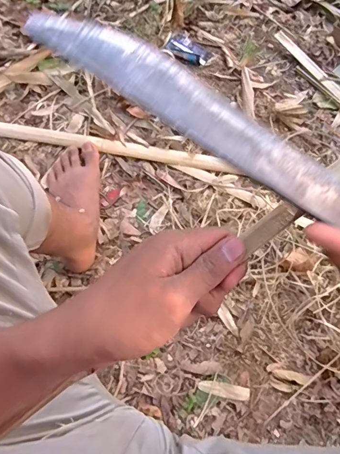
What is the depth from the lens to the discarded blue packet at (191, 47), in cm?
88.1
